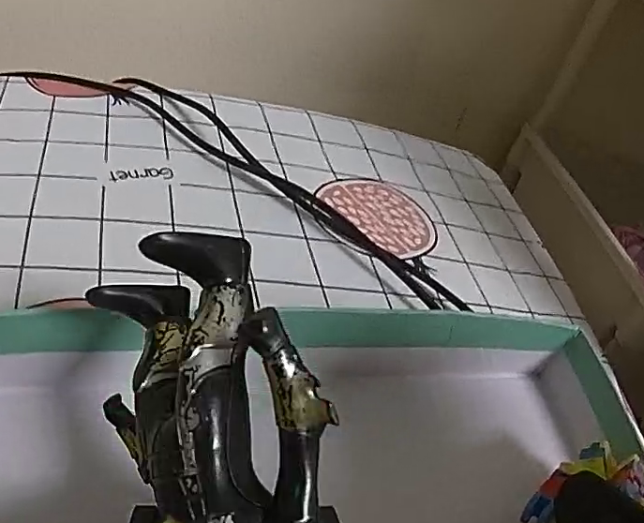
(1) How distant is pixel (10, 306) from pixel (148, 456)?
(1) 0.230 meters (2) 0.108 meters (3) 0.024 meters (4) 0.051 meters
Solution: (2) 0.108 meters
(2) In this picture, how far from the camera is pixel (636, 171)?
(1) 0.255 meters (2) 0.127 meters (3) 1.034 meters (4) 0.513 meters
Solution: (4) 0.513 meters
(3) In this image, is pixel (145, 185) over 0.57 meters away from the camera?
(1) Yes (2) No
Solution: (2) No
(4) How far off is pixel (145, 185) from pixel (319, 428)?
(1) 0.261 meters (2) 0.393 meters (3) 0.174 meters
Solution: (3) 0.174 meters
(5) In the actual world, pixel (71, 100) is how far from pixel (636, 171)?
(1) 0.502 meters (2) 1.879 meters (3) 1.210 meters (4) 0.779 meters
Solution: (1) 0.502 meters
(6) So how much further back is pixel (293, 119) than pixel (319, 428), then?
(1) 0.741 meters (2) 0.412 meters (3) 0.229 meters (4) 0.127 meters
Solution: (3) 0.229 meters
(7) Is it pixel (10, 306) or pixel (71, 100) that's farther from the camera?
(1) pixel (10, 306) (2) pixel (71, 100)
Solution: (2) pixel (71, 100)
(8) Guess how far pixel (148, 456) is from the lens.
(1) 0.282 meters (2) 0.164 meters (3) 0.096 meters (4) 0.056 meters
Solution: (3) 0.096 meters
